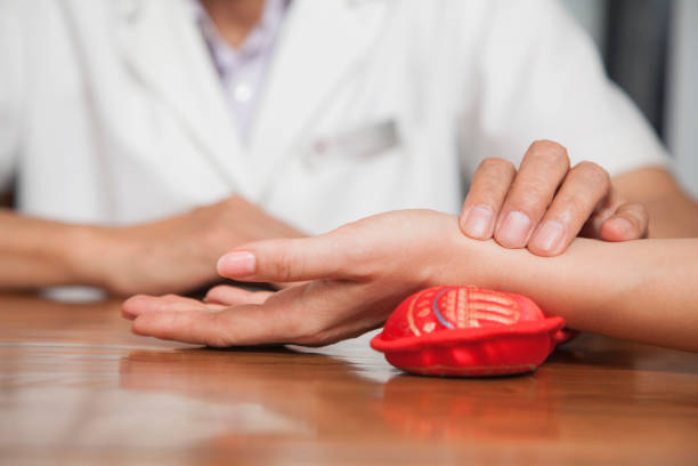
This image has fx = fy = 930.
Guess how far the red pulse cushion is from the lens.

46.0 centimeters

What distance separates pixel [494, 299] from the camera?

48.2 centimeters

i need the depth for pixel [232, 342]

53.8 centimeters

